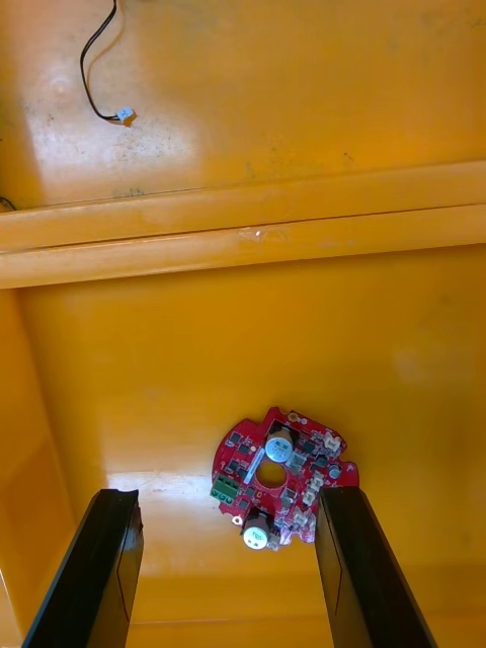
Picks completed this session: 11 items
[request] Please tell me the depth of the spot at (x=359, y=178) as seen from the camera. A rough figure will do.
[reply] Maybe 15 cm.
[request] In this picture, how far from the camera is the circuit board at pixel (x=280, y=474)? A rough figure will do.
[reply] 25 cm from the camera.
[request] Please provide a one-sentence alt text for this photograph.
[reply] A red circuit board lies in a yellow-orange bin between two dark gripper fingers, with a thin black cable in the neighbouring bin.
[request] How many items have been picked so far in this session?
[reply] A total of 11 items have been picked so far in this session.
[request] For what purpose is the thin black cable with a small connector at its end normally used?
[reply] It is normally used to carry power or signals between electronic parts.
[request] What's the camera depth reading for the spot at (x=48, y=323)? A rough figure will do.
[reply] Close to 24 cm.
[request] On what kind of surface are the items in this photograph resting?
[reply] Glossy yellow-orange bins
